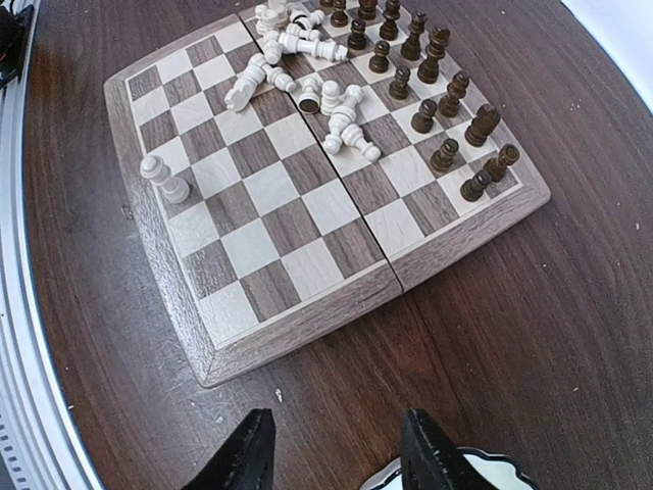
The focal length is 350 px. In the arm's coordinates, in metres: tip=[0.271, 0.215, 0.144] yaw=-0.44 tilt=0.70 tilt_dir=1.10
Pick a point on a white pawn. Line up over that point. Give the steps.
White pawn: pixel (176, 189)
Spot straight below the gripper: (333, 380)
Gap right in the image ≈ -0.103 m
Gap up in the image ≈ 0.122 m
Image right, in the arm's axes = (cos(yaw), sin(yaw)) = (cos(-0.44), sin(-0.44)) = (0.905, -0.426)
Image up, in the arm's axes = (-sin(yaw), cos(yaw)) = (0.426, 0.905)
Move = gap right * image right + gap up * image up = -0.103 * (0.905, -0.426) + 0.122 * (0.426, 0.905) = (-0.041, 0.154) m
Goal = tip + move = (0.271, 0.215) + (-0.041, 0.154) = (0.230, 0.369) m
Length of the move = sqrt((-0.041)^2 + 0.154^2) = 0.159 m
Lined up already (within 0.02 m)? 0.159 >= 0.02, so no
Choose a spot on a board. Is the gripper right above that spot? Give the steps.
Board: pixel (291, 239)
Spot straight below the gripper: (333, 380)
Gap right in the image ≈ -0.025 m
Gap up in the image ≈ 0.090 m
Image right, in the arm's axes = (cos(yaw), sin(yaw)) = (cos(-0.44), sin(-0.44)) = (0.905, -0.426)
Image up, in the arm's axes = (-sin(yaw), cos(yaw)) = (0.426, 0.905)
Move = gap right * image right + gap up * image up = -0.025 * (0.905, -0.426) + 0.090 * (0.426, 0.905) = (0.016, 0.092) m
Goal = tip + move = (0.271, 0.215) + (0.016, 0.092) = (0.287, 0.307) m
Length of the move = sqrt(0.016^2 + 0.092^2) = 0.093 m
Lined up (within 0.02 m)? 0.093 >= 0.02, so no
